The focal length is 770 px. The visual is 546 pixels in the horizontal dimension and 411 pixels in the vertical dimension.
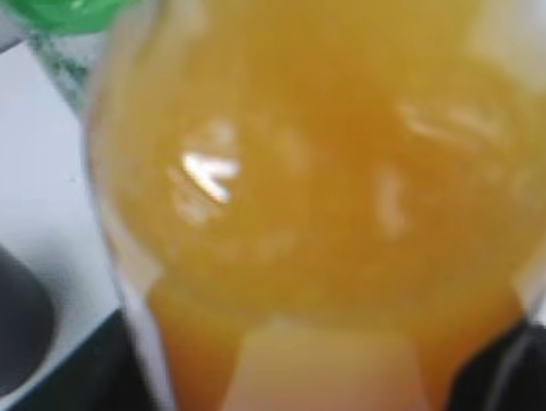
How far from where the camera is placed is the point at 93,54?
0.21 metres

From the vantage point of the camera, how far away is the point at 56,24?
206mm

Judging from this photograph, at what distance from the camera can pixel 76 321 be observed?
33.4 centimetres

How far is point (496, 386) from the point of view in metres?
0.11

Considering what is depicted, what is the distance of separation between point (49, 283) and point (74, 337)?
0.099ft

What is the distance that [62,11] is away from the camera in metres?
0.20

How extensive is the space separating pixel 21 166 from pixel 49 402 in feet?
1.02

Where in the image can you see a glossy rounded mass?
(336, 166)

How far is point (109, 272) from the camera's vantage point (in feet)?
1.13

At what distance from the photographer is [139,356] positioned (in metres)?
0.11

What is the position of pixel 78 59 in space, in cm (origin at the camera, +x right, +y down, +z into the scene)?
(-5.4, -4.0, 21.5)

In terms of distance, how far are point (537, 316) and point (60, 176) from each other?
0.22 m

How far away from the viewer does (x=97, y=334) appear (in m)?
0.11

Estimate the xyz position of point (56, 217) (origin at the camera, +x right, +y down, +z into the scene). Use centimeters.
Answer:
(-10.0, 0.5, 36.4)
